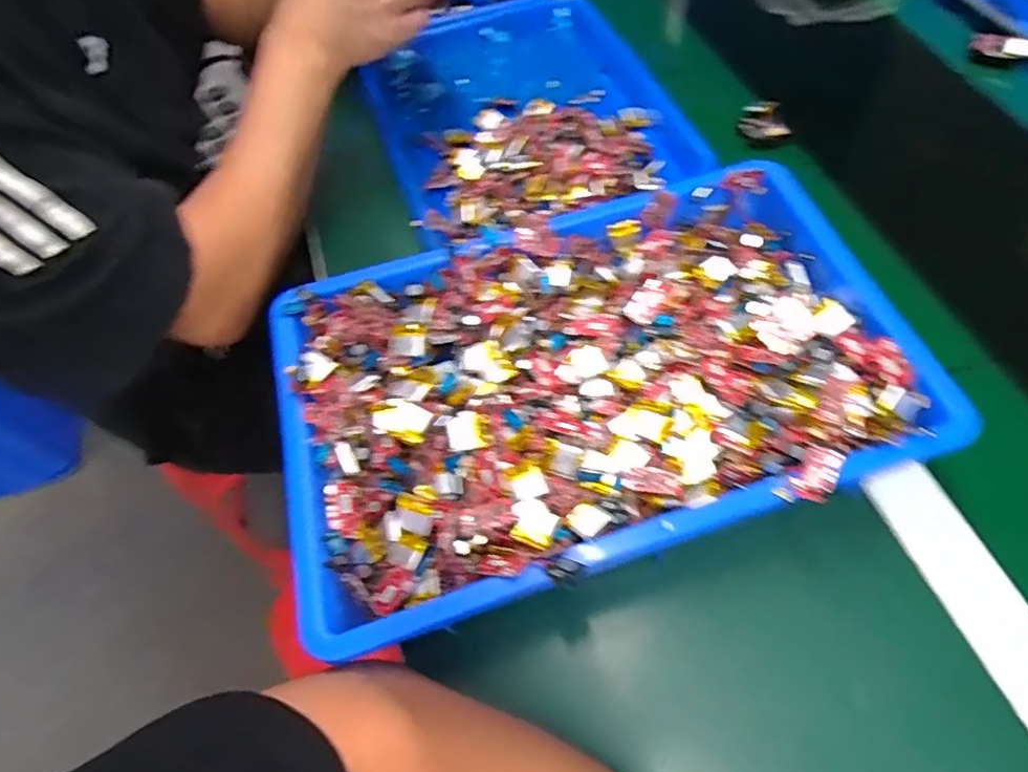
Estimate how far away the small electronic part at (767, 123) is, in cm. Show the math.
Endpoints: (735, 128), (790, 128)
True size ≈ 5.1 cm
Size in pixels = 790 − 735 = 55 px
Focal length ≈ 610 px
Distance = focal length × true size / size in pixels = 610 × 5.1 / 55 = 56.6 cm
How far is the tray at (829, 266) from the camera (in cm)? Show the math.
Endpoints: (297, 628), (965, 392)
True size ≈ 45.0 cm
Size in pixels = √((965 − 297)² + (628 − 392)²) = 708 px
Distance = focal length × true size / size in pixels = 610 × 45.0 / 708 = 38.8 cm
